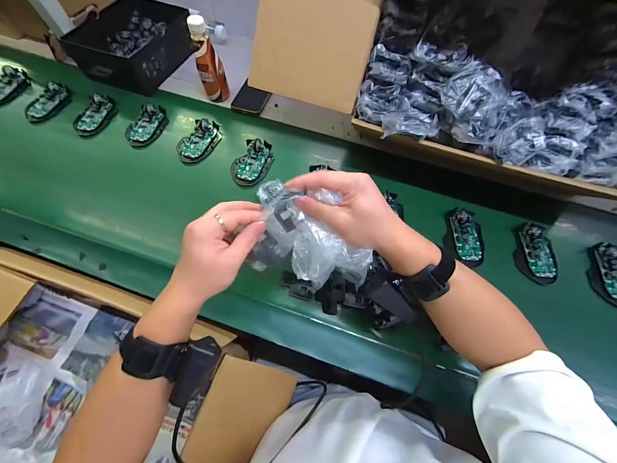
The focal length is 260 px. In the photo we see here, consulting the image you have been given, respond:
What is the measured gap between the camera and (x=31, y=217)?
498 mm

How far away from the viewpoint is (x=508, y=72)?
1.416ft

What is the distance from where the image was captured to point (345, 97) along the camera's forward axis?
421mm

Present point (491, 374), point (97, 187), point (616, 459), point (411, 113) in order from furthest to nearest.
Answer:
1. point (97, 187)
2. point (411, 113)
3. point (491, 374)
4. point (616, 459)

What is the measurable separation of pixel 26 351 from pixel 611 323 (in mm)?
975

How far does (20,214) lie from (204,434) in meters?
0.534

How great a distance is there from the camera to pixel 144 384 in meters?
0.273

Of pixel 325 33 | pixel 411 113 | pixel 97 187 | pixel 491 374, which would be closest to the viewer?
pixel 491 374

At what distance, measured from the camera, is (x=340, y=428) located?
1.071 ft

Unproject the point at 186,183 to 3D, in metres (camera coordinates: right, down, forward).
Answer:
(-0.283, -0.111, 0.604)

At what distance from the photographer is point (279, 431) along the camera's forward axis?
0.406 m

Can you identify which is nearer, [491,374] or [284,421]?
[491,374]

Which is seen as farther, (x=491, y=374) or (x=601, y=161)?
(x=601, y=161)

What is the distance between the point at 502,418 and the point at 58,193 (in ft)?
2.605

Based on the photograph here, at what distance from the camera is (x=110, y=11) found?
673 millimetres

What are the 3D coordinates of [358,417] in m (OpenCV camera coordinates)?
(0.065, 0.243, 0.340)

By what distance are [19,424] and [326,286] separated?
1.600ft

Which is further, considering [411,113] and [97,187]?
[97,187]

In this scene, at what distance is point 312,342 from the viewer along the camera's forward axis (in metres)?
0.428

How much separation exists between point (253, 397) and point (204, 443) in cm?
8.0

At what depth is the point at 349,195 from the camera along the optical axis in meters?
0.287

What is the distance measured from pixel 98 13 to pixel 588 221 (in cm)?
123.8

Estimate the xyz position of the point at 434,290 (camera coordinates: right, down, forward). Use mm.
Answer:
(140, 66, 290)
